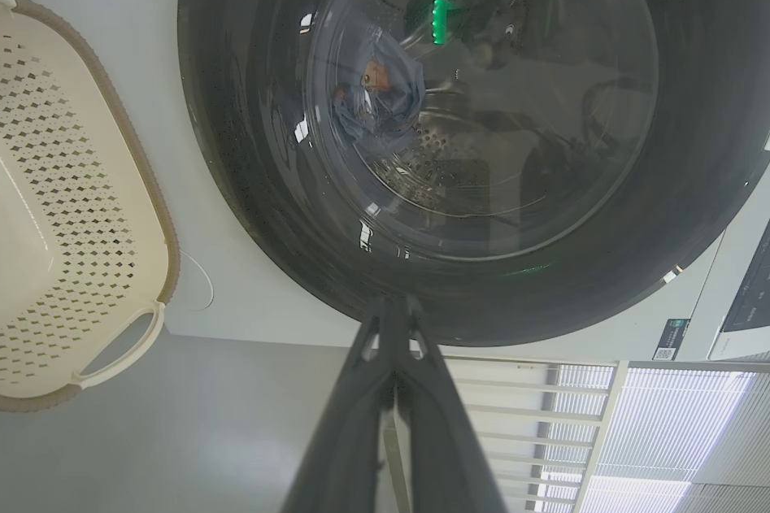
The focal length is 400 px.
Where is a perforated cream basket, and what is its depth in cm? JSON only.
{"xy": [32, 249], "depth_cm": 40.8}
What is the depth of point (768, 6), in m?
0.239
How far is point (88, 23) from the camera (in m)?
0.344
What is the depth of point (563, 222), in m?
0.371
